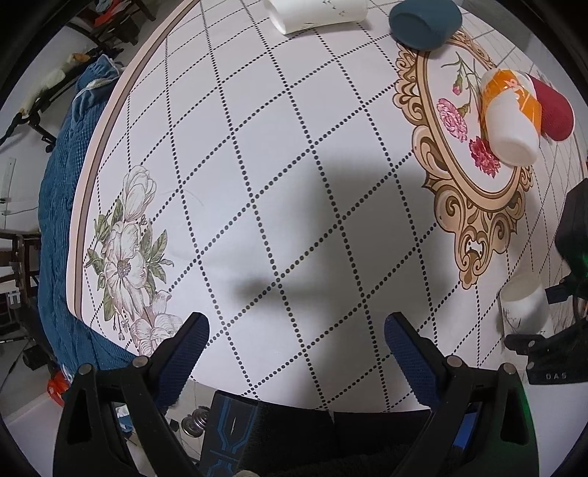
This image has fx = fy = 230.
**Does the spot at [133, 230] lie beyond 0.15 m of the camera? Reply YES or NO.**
YES

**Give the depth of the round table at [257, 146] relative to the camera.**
It's about 19.6 cm away.

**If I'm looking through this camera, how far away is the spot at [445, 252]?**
It's about 19.2 cm away.

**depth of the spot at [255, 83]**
Estimated at 19.2 cm.

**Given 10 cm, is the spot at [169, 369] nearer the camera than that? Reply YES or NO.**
YES

